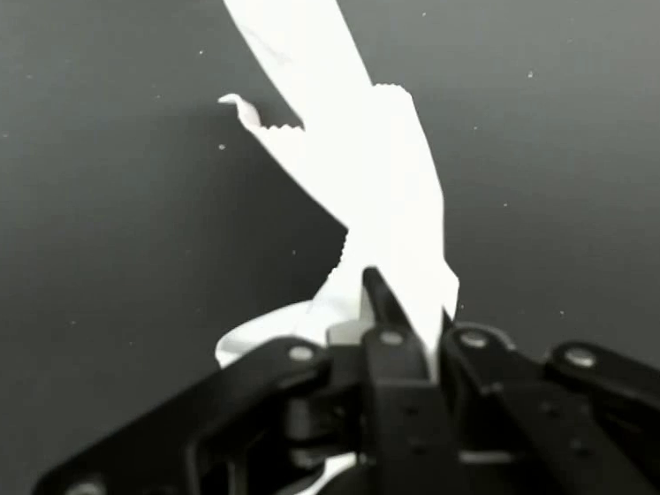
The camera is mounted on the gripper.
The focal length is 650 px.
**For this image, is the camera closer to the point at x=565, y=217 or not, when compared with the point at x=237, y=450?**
No.

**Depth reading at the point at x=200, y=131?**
Maybe 295 millimetres.

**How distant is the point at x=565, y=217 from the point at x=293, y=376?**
242 millimetres or so.

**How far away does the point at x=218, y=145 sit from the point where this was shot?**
I'd say 297 millimetres.

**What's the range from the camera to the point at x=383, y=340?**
Roughly 128 millimetres.

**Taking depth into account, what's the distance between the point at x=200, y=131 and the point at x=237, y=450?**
Estimated: 215 millimetres.

